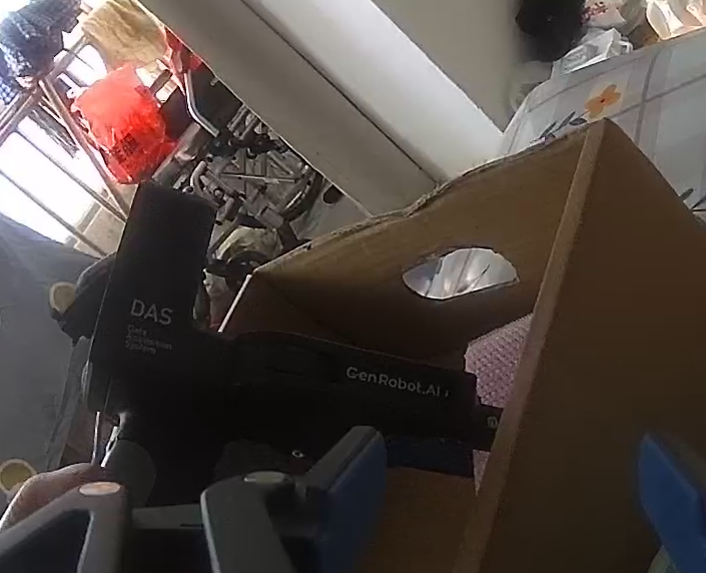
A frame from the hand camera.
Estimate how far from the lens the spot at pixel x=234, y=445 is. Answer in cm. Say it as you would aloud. twenty-eight centimetres
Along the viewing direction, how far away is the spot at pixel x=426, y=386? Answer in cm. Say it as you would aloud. twenty-eight centimetres
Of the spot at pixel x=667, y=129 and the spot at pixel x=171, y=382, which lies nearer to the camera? the spot at pixel x=171, y=382
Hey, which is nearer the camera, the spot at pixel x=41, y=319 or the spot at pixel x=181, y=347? the spot at pixel x=181, y=347
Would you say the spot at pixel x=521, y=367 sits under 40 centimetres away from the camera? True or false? true
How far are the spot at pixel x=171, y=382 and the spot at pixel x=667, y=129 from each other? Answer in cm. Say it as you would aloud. thirty-six centimetres
